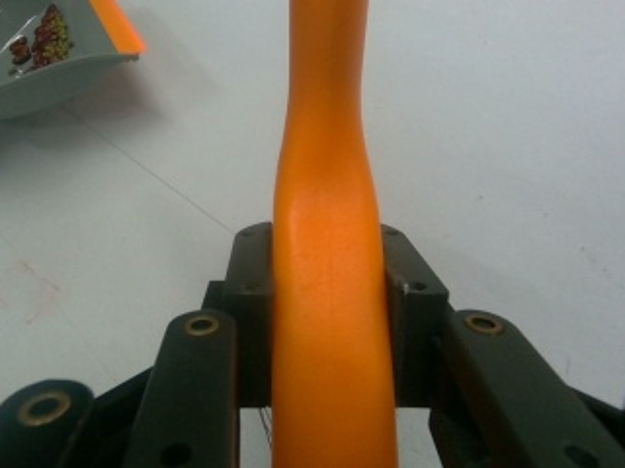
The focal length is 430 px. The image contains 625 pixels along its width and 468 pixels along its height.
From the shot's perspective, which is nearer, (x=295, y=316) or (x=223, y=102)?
(x=295, y=316)

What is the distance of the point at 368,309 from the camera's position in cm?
8.2

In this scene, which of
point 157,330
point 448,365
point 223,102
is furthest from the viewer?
point 223,102

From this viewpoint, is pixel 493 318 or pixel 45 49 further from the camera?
pixel 45 49

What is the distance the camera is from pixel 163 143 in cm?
27.8

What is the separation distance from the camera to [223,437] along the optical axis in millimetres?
48

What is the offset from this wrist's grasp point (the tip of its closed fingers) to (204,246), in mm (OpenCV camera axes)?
(-59, 0, 114)

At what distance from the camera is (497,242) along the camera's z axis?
0.664 feet

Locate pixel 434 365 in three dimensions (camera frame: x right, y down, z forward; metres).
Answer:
(0.022, 0.024, 0.079)

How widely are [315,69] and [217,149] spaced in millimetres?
183

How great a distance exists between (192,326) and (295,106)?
5.6cm

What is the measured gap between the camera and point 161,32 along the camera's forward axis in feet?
1.17

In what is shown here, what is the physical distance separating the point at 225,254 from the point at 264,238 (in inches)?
4.96

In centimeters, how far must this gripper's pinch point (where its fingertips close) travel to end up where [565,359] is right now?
12.1

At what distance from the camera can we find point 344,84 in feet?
0.31

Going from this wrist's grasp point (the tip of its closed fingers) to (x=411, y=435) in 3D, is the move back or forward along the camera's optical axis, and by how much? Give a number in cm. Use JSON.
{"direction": "forward", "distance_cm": 5.2}

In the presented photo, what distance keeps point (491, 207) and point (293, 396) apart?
170 millimetres

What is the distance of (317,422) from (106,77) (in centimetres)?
34.9

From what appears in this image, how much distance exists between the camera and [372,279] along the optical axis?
0.09 metres

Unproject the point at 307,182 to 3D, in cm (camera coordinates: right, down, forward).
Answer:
(-0.1, -1.1, 9.4)

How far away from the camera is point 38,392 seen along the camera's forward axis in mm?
56

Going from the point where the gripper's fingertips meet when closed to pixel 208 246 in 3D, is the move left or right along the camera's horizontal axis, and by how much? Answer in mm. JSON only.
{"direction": "left", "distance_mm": 56}

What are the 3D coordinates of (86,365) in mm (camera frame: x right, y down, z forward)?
(-110, 64, 198)

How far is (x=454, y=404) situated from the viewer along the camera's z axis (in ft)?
0.24

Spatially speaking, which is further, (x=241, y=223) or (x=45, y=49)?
(x=45, y=49)

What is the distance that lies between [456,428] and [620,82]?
0.25 meters

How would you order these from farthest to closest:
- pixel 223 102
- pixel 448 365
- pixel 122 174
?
pixel 223 102 → pixel 122 174 → pixel 448 365
